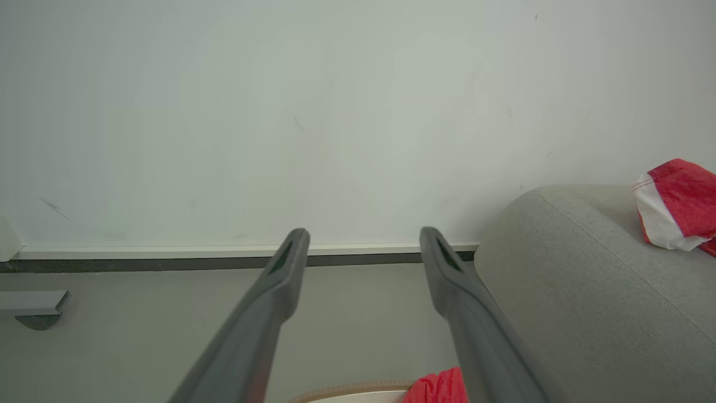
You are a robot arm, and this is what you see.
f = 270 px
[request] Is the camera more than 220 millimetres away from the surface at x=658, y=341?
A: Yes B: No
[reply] A
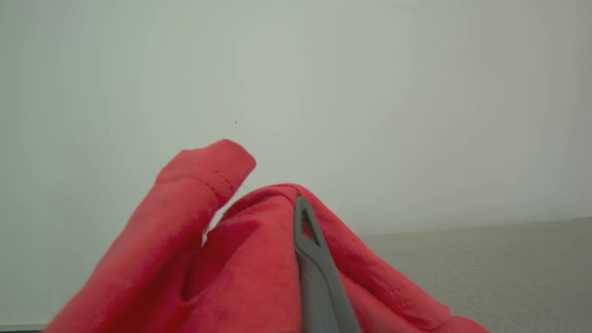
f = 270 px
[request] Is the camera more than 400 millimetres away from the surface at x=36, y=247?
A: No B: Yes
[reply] B
